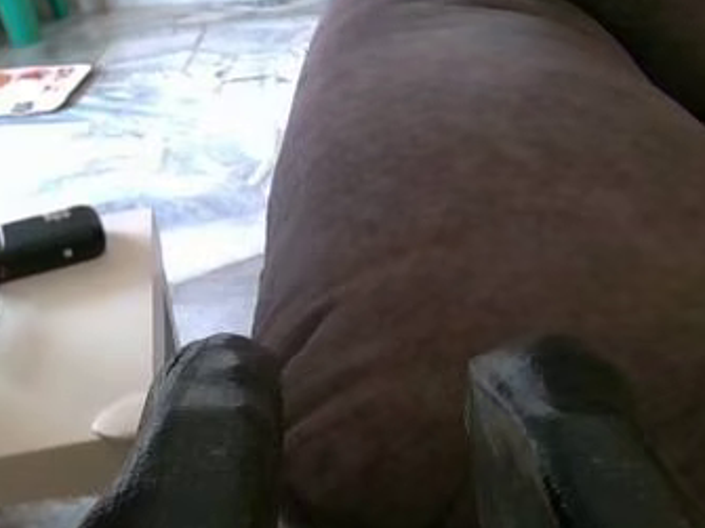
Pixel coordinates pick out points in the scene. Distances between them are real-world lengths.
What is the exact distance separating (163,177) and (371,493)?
1507mm

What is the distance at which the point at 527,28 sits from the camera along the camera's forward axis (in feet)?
1.743

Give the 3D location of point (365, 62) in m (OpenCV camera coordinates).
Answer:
(0.006, -0.114, 0.490)

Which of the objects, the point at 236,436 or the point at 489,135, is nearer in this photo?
the point at 236,436

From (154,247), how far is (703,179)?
0.542 m

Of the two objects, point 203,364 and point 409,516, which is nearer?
point 203,364

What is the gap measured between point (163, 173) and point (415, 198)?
1454 mm

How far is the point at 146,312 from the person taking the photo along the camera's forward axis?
0.675 m

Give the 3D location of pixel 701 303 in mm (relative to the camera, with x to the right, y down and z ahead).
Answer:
(111, 13, 275)

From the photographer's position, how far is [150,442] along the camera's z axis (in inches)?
2.86

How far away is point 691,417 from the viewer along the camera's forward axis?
0.250 m

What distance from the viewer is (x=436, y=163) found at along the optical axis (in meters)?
0.340

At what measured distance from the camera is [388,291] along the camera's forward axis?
0.280 metres

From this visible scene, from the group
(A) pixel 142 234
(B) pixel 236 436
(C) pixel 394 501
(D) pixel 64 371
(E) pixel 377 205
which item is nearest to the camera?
(B) pixel 236 436

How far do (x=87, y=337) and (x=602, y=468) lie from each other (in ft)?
2.057

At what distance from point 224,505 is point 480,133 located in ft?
1.017

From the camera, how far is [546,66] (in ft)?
1.463

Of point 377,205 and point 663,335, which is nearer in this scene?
point 663,335

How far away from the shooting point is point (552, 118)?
1.230 feet

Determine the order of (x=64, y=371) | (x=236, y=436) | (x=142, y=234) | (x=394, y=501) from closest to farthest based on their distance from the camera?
(x=236, y=436)
(x=394, y=501)
(x=64, y=371)
(x=142, y=234)

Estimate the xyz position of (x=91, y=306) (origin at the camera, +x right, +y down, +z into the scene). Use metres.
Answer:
(-0.216, 0.035, 0.690)

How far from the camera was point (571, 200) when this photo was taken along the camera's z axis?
0.312 m

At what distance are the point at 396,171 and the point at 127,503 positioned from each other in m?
0.283
